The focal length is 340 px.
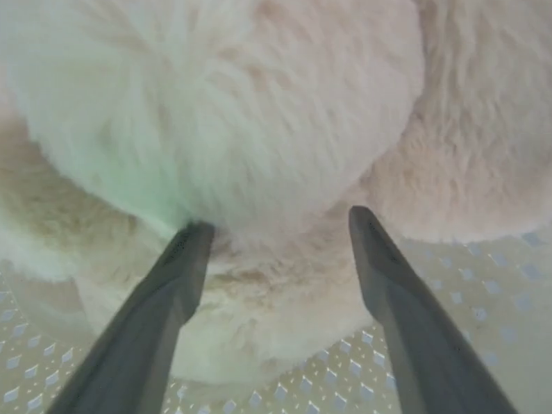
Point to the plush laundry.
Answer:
(281, 94)

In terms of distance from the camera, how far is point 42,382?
6.94 inches

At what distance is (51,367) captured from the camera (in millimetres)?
186

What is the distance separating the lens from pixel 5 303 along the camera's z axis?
20.0cm

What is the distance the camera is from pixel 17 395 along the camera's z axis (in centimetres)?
16.7

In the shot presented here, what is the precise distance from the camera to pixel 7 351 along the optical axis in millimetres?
183
